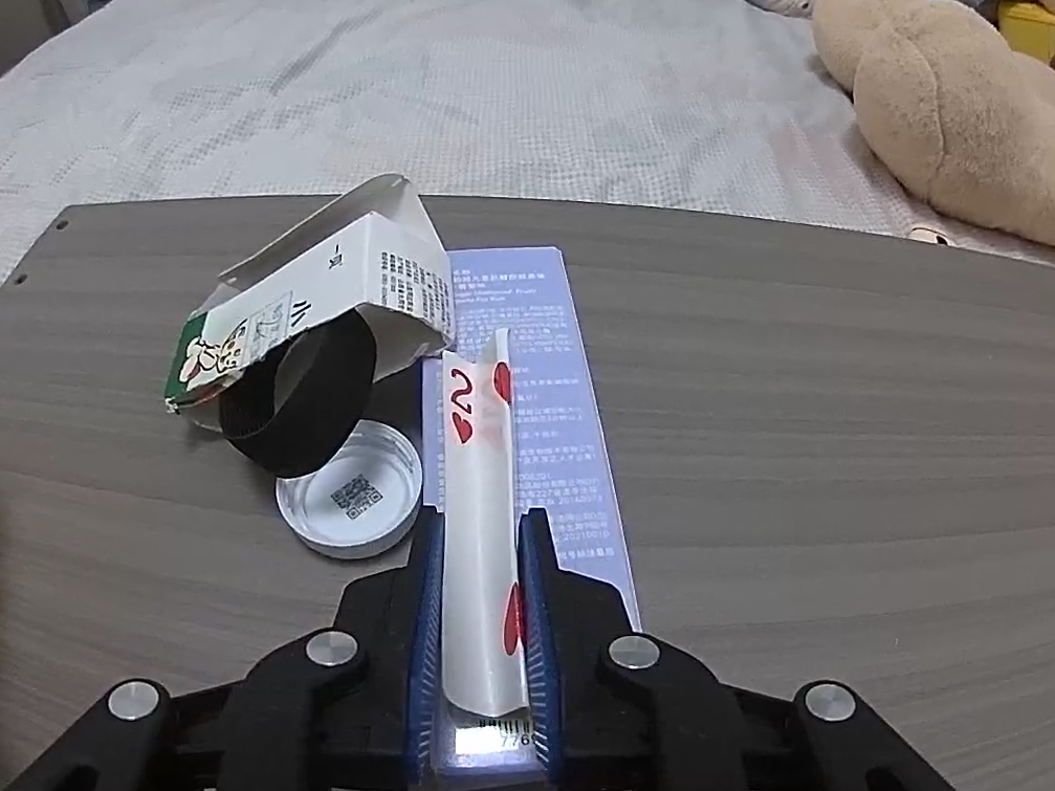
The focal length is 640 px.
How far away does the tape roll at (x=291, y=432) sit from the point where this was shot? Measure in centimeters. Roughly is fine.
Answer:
15cm.
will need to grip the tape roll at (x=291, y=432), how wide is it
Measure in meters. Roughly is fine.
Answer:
0.04m.
